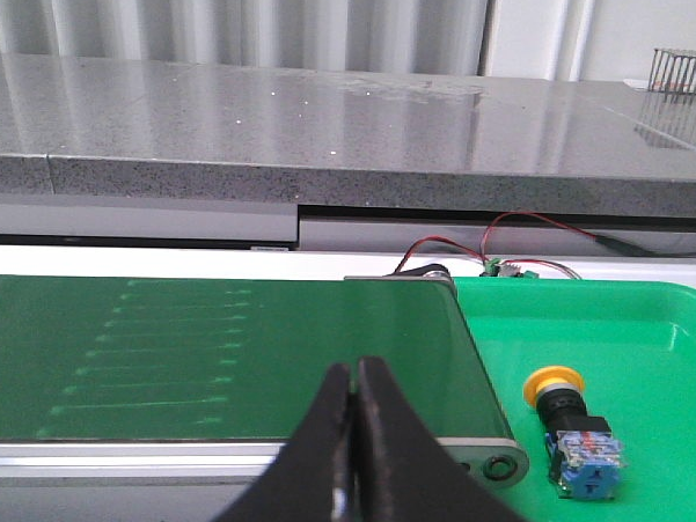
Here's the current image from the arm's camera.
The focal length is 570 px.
Not the pixel distance, the real one: how far is the green conveyor belt at (217, 355) from the surface at (476, 36)? Measure in meters. Answer in JSON.
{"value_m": 0.97}

What's the distance from my viewpoint to the surface at (512, 261)? Measure in meters. Answer in JSON.
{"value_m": 0.57}

Locate a bright green tray and estimate the distance from the camera (meters). Answer in JSON.
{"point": [667, 333], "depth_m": 0.47}

